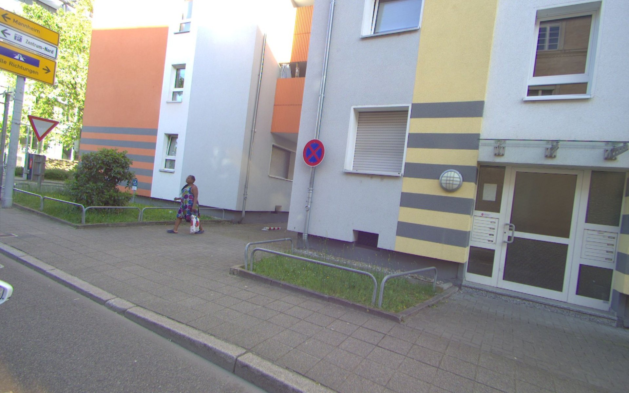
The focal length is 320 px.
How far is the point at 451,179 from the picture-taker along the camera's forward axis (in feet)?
18.9

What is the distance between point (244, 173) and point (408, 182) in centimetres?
734

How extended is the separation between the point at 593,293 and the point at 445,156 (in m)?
3.13

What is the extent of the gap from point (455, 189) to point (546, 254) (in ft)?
5.88

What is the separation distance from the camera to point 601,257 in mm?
5120

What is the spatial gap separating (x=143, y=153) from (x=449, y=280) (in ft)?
43.6

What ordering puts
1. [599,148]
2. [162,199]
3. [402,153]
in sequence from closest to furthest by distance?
1. [599,148]
2. [402,153]
3. [162,199]

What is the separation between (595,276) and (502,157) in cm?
232

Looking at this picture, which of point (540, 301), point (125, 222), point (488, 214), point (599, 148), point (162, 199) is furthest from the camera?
point (162, 199)

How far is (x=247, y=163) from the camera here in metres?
12.1

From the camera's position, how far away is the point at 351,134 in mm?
6913

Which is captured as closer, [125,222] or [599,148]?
[599,148]

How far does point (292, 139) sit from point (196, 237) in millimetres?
6901

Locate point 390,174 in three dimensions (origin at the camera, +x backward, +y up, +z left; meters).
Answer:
(-6.62, 0.60, -1.54)

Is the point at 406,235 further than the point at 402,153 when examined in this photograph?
No

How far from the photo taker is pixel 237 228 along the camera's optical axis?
11.3 metres

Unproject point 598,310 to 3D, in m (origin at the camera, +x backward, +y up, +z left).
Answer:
(-5.06, -1.58, -4.42)

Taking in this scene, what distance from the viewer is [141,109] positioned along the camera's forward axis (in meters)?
14.2

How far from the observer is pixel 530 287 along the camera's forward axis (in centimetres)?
558

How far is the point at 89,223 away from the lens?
8268 millimetres

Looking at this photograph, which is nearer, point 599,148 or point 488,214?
point 599,148

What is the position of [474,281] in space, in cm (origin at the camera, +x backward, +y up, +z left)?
(-602, -137, -296)

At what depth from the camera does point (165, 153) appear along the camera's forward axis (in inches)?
541
